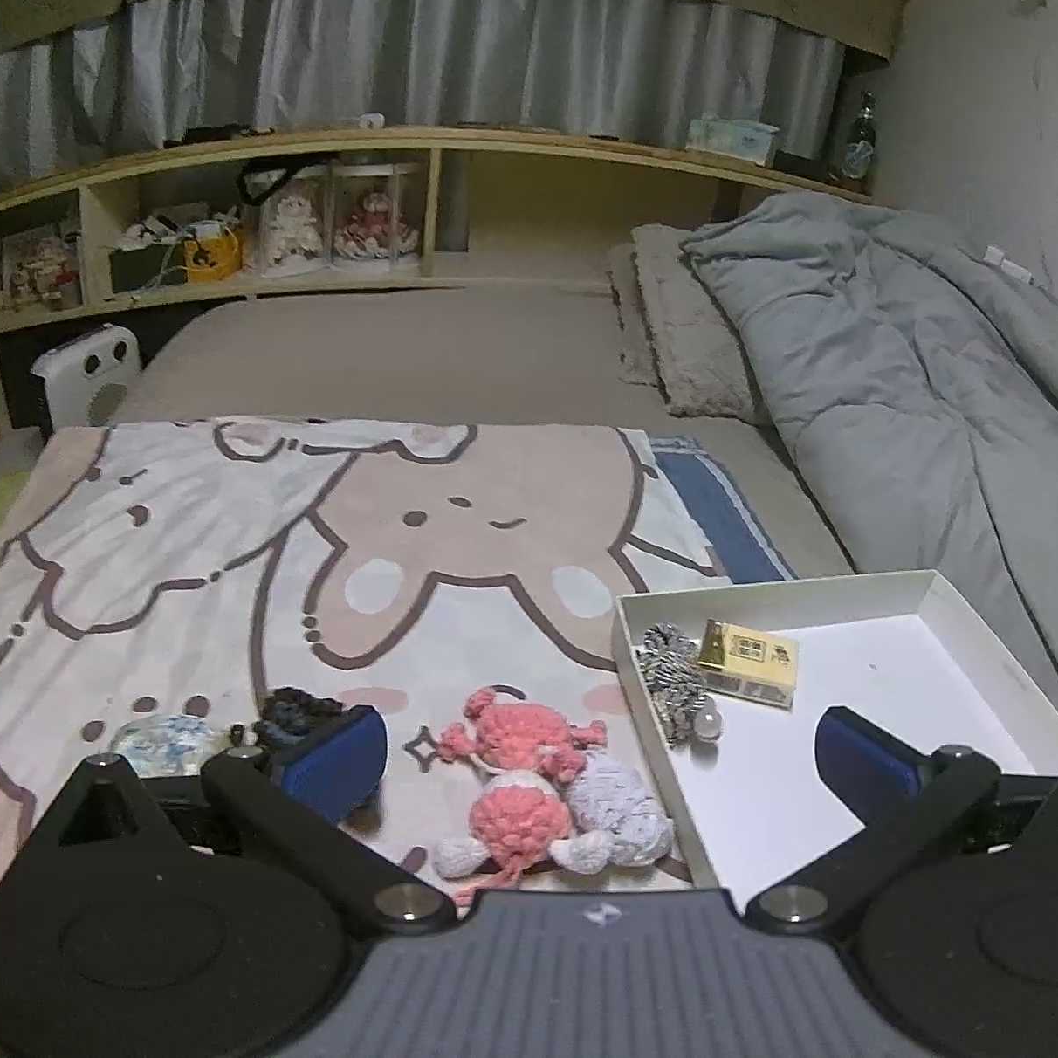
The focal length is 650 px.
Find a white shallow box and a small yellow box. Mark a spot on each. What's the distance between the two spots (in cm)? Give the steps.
White shallow box: pixel (986, 665), depth: about 48.0 cm
Small yellow box: pixel (751, 661), depth: about 45.5 cm
Offset across the image: about 22.2 cm
Depth offset = 48.0 - 45.5 = 2.5 cm
Straight-line distance = sqrt(offset across the image^2 + depth offset^2) = sqrt(22.2^2 + 2.5^2) = 22.3 cm
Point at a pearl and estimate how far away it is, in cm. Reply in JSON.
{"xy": [709, 719], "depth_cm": 39.8}
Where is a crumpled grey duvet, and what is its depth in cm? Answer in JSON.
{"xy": [951, 394], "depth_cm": 68.9}
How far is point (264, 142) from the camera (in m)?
0.834
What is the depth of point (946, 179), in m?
1.067
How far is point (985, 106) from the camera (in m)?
0.904
